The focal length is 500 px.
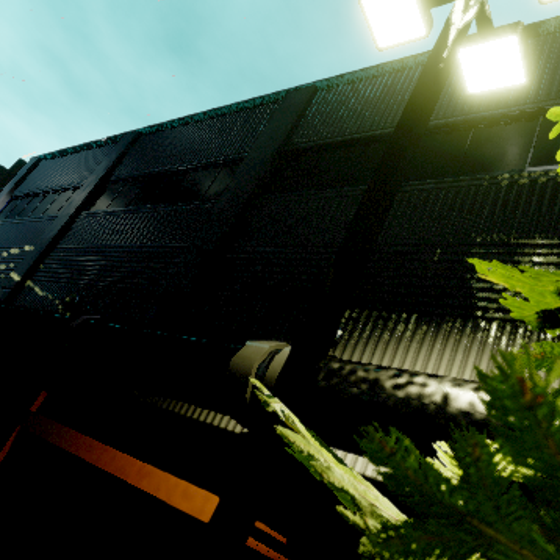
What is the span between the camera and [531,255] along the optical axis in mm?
7288

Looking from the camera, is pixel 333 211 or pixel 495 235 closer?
pixel 495 235

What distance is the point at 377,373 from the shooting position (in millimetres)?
5430

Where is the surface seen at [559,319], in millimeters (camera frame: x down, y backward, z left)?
(140, -1785, -966)

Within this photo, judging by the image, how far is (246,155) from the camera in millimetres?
13573

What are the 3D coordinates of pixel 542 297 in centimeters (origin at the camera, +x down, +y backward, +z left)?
(8, -235, -119)

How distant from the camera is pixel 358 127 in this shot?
11.7 m

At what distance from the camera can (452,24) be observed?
4.97 m

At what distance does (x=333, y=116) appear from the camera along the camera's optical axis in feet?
41.2

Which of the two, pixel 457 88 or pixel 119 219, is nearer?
pixel 457 88

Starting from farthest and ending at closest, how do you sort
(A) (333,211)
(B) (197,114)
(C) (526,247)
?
(B) (197,114)
(A) (333,211)
(C) (526,247)

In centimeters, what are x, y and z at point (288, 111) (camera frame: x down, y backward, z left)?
(-447, -1348, -18)

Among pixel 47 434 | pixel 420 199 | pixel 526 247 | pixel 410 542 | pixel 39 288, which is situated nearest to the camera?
pixel 410 542

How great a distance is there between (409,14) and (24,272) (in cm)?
1398

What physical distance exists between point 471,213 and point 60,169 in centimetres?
1855

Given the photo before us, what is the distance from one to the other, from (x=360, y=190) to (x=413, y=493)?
1005 cm

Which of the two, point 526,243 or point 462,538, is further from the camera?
point 526,243

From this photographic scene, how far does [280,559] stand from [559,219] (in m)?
5.98

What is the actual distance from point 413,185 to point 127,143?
12.6 meters

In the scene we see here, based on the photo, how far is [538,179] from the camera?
812 cm

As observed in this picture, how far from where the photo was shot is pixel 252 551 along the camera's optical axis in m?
6.43

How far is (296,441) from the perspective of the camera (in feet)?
2.64

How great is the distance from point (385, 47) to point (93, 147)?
692 inches
